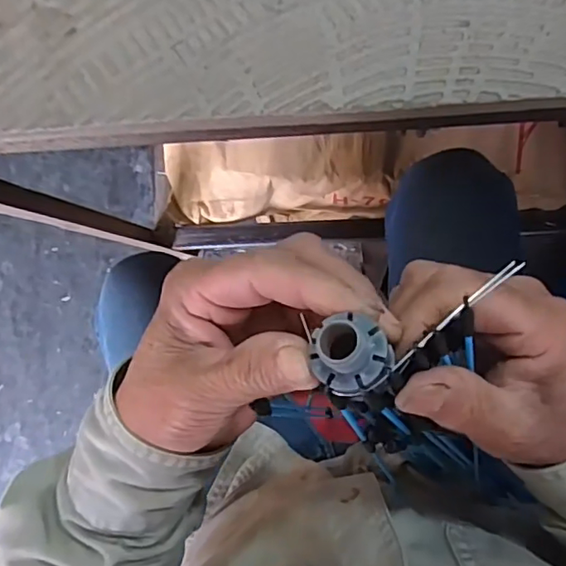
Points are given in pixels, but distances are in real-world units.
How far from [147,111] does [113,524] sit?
199 mm

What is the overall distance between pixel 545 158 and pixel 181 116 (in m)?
0.68

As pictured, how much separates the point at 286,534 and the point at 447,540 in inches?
3.98

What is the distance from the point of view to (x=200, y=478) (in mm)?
251

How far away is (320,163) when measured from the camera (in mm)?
850

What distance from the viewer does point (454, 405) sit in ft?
0.58

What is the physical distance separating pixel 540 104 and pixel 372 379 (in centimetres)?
18.7

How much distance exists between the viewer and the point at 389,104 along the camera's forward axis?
10.93 inches

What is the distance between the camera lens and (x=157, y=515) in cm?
25.0

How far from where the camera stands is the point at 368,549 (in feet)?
0.84

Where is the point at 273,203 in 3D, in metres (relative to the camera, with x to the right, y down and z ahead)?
(-0.011, -0.128, 0.923)

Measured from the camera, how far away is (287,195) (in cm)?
89.9

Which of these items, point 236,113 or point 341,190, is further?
point 341,190

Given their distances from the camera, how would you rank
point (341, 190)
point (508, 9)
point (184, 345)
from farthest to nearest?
point (341, 190)
point (508, 9)
point (184, 345)

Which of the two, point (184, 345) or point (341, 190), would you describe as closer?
point (184, 345)

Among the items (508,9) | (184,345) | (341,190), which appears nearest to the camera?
(184,345)

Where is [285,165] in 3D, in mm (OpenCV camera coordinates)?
(9, -176, 857)

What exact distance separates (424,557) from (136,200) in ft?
3.11

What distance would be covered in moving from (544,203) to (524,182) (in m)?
0.05

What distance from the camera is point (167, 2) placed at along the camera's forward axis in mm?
299

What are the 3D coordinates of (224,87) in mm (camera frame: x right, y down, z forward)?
(-28, -98, 292)

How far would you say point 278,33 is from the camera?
0.945ft

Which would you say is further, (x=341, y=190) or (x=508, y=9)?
(x=341, y=190)
